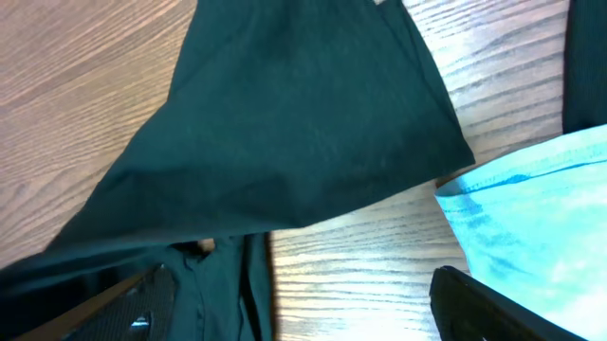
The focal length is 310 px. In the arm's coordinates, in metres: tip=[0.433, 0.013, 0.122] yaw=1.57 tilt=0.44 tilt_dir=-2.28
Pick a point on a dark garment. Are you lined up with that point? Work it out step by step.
Dark garment: pixel (302, 126)
Going straight down, the gripper lands at: (363, 193)
Error right in the image ~ -0.046 m
Error up in the image ~ 0.046 m
Image right, in the arm's axes = (cos(yaw), sin(yaw)) = (cos(1.57), sin(1.57)) = (0.001, 1.000)
Image up, in the arm's axes = (-sin(yaw), cos(yaw)) = (-1.000, 0.001)
Move = error right * image right + error up * image up = -0.046 * (0.001, 1.000) + 0.046 * (-1.000, 0.001) = (-0.046, -0.046) m
New position = tip + move = (0.433, 0.013) + (-0.046, -0.046) = (0.387, -0.033) m
Length of the move = sqrt((-0.046)**2 + (-0.046)**2) = 0.065 m
Lined up (within 0.02 m)? 0.065 >= 0.02, so no
